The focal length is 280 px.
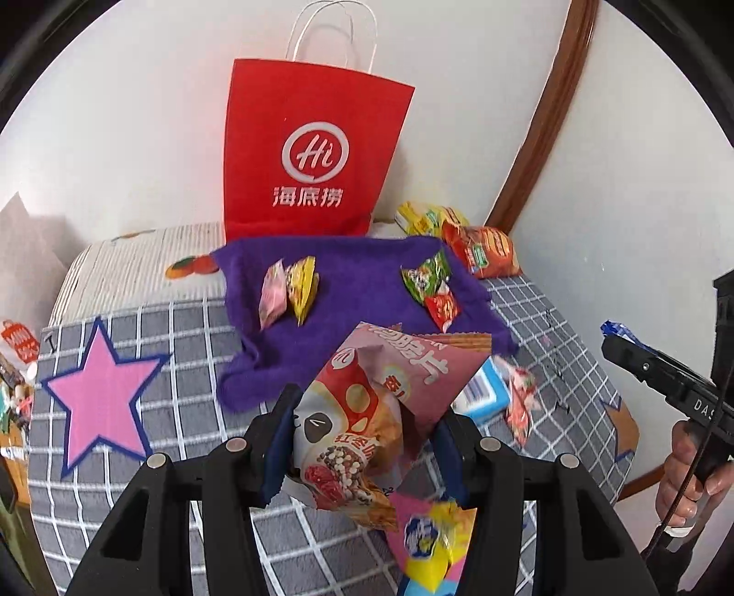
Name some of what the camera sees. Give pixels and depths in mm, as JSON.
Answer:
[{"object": "pink snack bag", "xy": [367, 412], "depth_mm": 89}, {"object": "red packet", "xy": [442, 309], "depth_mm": 360}, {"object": "red paper bag", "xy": [312, 156], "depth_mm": 303}, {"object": "light blue box", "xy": [481, 394], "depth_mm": 242}, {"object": "yellow packet", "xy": [304, 292], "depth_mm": 295}, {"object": "purple cloth", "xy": [357, 294], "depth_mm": 370}]

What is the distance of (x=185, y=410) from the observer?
21.4 cm

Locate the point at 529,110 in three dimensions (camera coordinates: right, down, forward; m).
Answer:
(0.420, -0.522, 0.464)

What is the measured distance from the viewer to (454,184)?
0.584 meters

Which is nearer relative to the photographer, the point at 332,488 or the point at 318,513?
the point at 332,488

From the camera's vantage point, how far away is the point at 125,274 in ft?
0.950

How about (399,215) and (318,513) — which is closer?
(318,513)

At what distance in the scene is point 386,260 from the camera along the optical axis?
427 mm

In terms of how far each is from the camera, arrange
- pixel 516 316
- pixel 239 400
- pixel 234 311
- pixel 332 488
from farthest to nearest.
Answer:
pixel 516 316
pixel 234 311
pixel 239 400
pixel 332 488

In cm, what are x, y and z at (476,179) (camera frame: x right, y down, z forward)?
(28.5, -34.5, 59.7)

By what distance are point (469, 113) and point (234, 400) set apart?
2.103 ft

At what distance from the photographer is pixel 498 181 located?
0.627 m

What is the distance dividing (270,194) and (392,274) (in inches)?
8.20

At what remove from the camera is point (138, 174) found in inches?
11.32

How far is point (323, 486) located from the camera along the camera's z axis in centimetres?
7.4

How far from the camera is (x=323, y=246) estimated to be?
1.261 feet

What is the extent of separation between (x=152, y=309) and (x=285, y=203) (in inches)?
8.56

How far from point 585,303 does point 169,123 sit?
2.989ft
